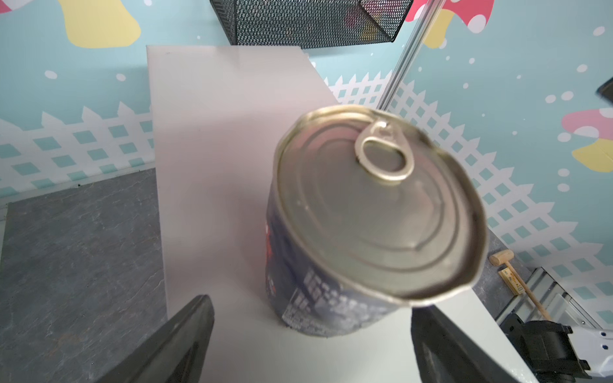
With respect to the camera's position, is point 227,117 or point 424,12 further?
point 424,12

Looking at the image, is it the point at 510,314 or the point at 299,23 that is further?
the point at 510,314

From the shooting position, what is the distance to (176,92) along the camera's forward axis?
0.773 ft

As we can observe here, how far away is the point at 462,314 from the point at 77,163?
0.762m

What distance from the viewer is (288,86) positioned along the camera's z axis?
282mm

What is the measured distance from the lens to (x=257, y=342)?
13.3 centimetres

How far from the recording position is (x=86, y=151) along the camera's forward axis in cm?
51.5

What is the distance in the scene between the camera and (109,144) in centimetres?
52.6

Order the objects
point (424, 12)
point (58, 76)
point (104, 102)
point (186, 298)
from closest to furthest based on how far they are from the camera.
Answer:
point (186, 298) → point (58, 76) → point (104, 102) → point (424, 12)

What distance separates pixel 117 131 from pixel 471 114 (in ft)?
3.214

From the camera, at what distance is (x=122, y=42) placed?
0.406 m

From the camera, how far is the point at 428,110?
78.8cm

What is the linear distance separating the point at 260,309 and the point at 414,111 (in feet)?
2.970

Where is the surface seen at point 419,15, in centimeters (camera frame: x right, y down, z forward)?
(36.8, -53.6, 68.6)

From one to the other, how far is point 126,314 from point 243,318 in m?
0.421

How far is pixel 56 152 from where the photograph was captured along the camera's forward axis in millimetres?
487

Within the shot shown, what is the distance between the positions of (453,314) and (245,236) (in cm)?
16.4

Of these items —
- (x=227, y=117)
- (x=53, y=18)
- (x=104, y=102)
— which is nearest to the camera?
(x=227, y=117)

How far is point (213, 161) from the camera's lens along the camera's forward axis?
0.197 m

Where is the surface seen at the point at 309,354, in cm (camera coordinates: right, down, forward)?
(0.2, 9.1, 13.5)

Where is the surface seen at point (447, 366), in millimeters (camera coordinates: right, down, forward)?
(44, 51, 68)

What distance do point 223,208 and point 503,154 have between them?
806mm

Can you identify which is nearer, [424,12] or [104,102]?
[104,102]
